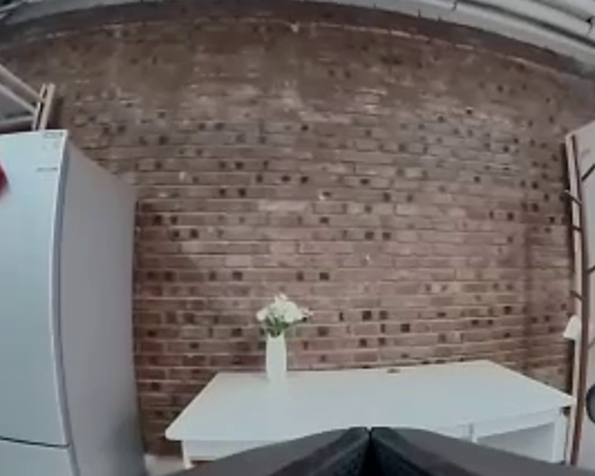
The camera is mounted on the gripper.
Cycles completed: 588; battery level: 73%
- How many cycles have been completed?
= 588 cycles have been completed.
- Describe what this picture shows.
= A room with a brick wall, a pale fridge-like cabinet on the left, and a white table with a vase of flowers on it.
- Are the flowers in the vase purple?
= No, they are white.
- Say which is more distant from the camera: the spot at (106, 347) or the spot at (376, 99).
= spot at (376, 99)
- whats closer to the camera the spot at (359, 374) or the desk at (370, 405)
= desk at (370, 405)
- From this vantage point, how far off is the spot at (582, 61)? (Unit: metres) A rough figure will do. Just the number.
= 1.6
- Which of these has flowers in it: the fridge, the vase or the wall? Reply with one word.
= Vase
